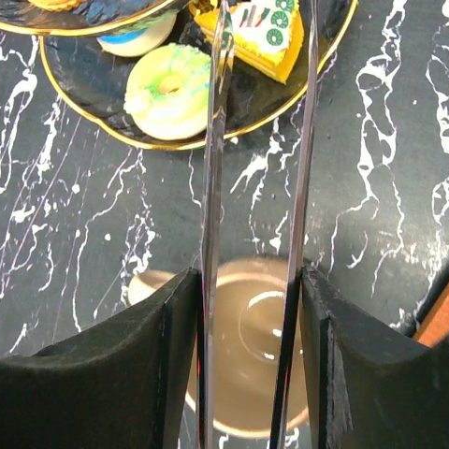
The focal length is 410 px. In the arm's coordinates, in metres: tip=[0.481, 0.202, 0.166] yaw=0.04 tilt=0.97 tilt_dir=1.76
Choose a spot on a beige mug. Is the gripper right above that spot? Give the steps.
Beige mug: pixel (253, 276)
Spot straight below the gripper: (276, 272)
Offset right in the image ≈ -0.012 m
Offset up in the image ≈ -0.002 m
Image right, in the arm's axes = (cos(yaw), sin(yaw)) = (cos(0.04), sin(0.04)) = (0.999, 0.040)
Image up, in the arm's axes = (-sin(yaw), cos(yaw)) = (-0.040, 0.999)
Move = offset right × image right + offset up × image up = -0.012 × (0.999, 0.040) + (-0.002) × (-0.040, 0.999) = (-0.012, -0.002) m
Target = tip + move = (0.481, 0.202) + (-0.012, -0.002) = (0.469, 0.200) m
Length of the move = √((-0.012)² + (-0.002)²) = 0.012 m
Lined up (within 0.02 m)? 0.012 < 0.02, so yes
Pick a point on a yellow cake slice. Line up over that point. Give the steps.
Yellow cake slice: pixel (267, 19)
Spot straight below the gripper: (276, 272)
Offset right in the image ≈ -0.012 m
Offset up in the image ≈ 0.161 m
Image right, in the arm's axes = (cos(yaw), sin(yaw)) = (cos(0.04), sin(0.04)) = (0.999, 0.040)
Image up, in the arm's axes = (-sin(yaw), cos(yaw)) = (-0.040, 0.999)
Move = offset right × image right + offset up × image up = -0.012 × (0.999, 0.040) + 0.161 × (-0.040, 0.999) = (-0.018, 0.160) m
Target = tip + move = (0.481, 0.202) + (-0.018, 0.160) = (0.463, 0.362) m
Length of the move = √((-0.018)² + 0.160²) = 0.161 m
Lined up to begin with (within 0.02 m)? 0.161 ≥ 0.02, so no
